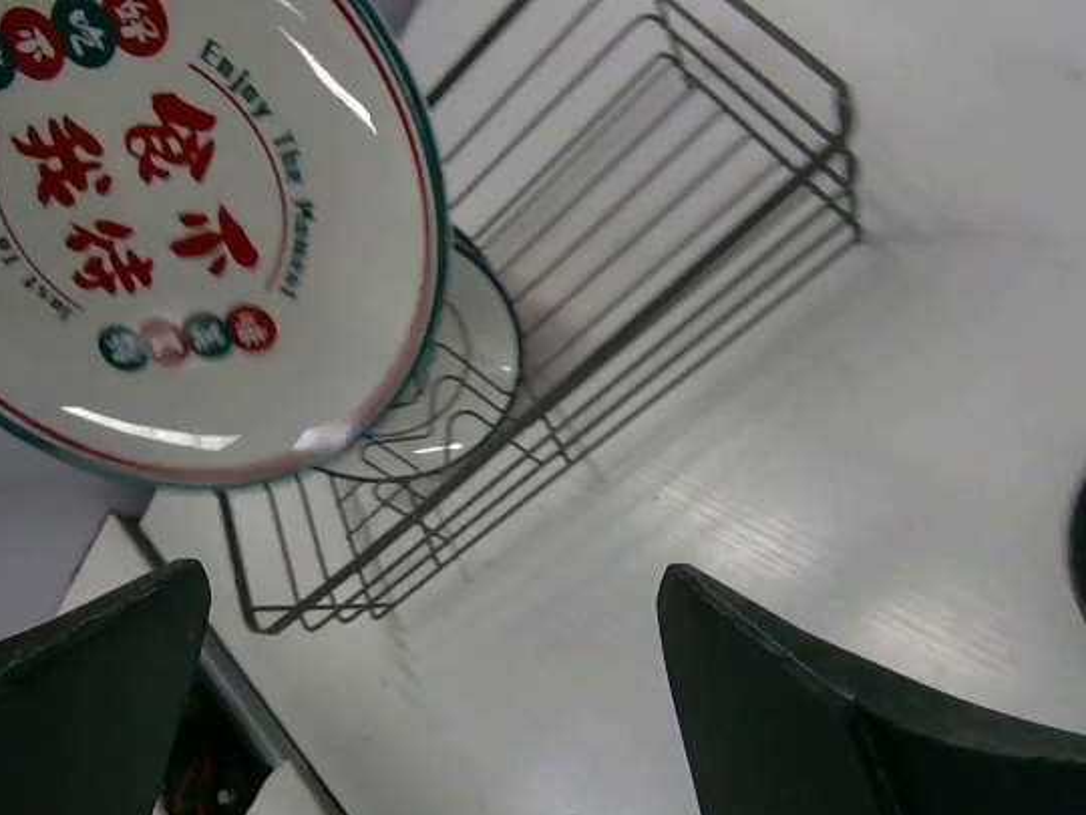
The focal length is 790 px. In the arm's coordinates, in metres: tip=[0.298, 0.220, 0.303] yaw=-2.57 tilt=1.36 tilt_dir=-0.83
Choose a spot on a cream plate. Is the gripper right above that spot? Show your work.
Cream plate: at (186, 282)
Going straight down, the gripper lands at: (848, 729)
Gap right in the picture ≈ -0.087 m
Gap up in the picture ≈ 0.106 m
Picture right, in the arm's axes = (cos(yaw), sin(yaw)) = (cos(-2.57), sin(-2.57)) = (-0.841, -0.541)
Picture up, in the arm's axes = (-sin(yaw), cos(yaw)) = (0.541, -0.841)
Move = gap right × picture right + gap up × picture up = -0.087 × (-0.841, -0.541) + 0.106 × (0.541, -0.841) = (0.131, -0.042) m
Target = tip + move = (0.298, 0.220) + (0.131, -0.042) = (0.429, 0.178) m
Length of the move = √(0.131² + (-0.042)²) = 0.138 m
Lined up (within 0.02 m)? 0.138 ≥ 0.02, so no
